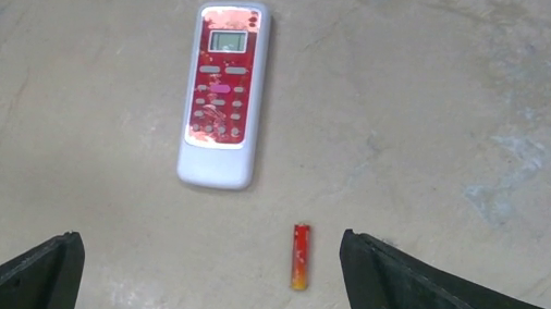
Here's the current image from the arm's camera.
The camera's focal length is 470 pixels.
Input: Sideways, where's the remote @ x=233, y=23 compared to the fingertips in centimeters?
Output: 1.3 centimeters to the right
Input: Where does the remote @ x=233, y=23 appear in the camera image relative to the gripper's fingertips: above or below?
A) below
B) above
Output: B) above
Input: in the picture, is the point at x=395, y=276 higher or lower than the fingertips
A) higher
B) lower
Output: B) lower
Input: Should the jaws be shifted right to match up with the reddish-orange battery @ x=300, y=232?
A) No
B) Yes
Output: B) Yes
